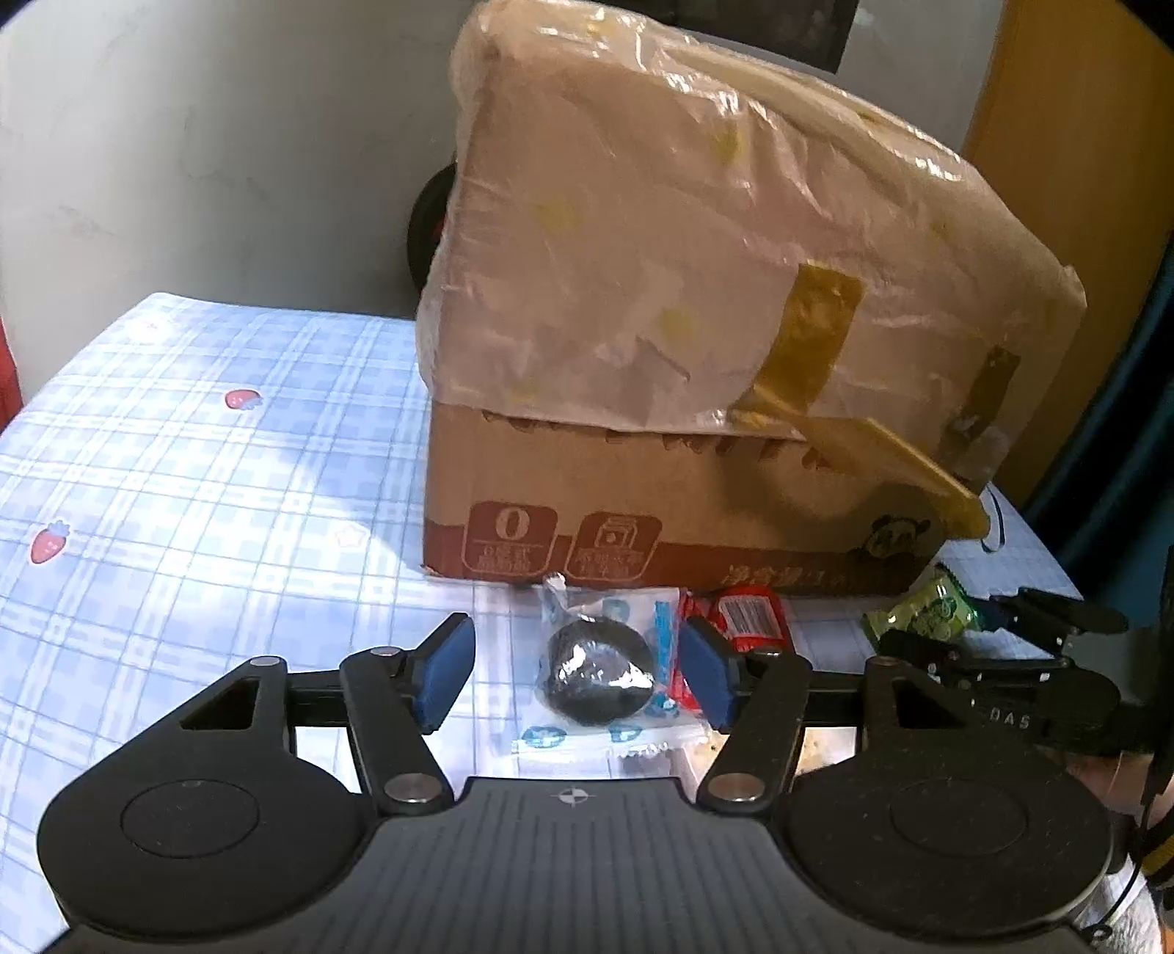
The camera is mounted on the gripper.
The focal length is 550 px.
I'm curious how wide the dark round snack located at (596, 680) is. Answer: 42 millimeters
Which lies at the greater depth: the green snack packet located at (939, 610) or the large cardboard box located at (523, 501)? Answer: the green snack packet
How long would a straight line from the large cardboard box located at (523, 501) to the dark round snack located at (596, 680) be? Answer: 75 millimeters
